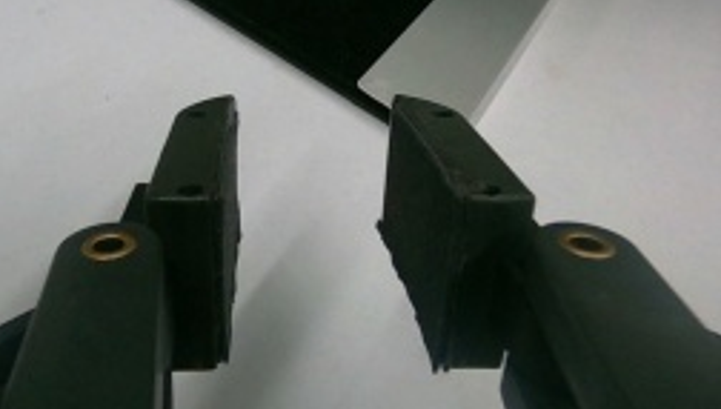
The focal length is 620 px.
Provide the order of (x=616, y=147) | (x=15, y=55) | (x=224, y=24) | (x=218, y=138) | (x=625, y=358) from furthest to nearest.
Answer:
(x=616, y=147) → (x=224, y=24) → (x=15, y=55) → (x=218, y=138) → (x=625, y=358)

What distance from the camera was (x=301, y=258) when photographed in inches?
5.44

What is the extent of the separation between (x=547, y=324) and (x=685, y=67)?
0.200 metres

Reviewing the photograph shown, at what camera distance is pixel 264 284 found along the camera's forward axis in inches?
5.19

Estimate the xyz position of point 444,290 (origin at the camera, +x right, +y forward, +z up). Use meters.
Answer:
(0.011, 0.083, -0.011)

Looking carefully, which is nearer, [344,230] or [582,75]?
[344,230]

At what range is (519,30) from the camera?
0.216 m

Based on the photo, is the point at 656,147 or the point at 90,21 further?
the point at 656,147

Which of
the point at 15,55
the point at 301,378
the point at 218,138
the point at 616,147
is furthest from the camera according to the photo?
the point at 616,147

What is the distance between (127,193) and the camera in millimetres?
132

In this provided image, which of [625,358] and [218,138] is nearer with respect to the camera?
[625,358]

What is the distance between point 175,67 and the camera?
0.158 m

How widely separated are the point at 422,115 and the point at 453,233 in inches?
0.99

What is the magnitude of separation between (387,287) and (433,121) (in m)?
0.055

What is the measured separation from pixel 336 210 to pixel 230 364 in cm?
4.6

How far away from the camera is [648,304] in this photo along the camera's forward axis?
0.224 feet

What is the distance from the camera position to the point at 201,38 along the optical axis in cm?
16.7

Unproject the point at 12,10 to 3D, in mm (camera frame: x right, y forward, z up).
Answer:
(-92, 152, 52)

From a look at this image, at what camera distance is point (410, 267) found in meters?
0.097

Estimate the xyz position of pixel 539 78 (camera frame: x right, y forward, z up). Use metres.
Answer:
(0.056, 0.204, 0.040)

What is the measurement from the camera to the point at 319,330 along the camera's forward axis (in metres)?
0.130

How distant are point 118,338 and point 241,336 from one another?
0.067m

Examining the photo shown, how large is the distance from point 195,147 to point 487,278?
0.145 ft
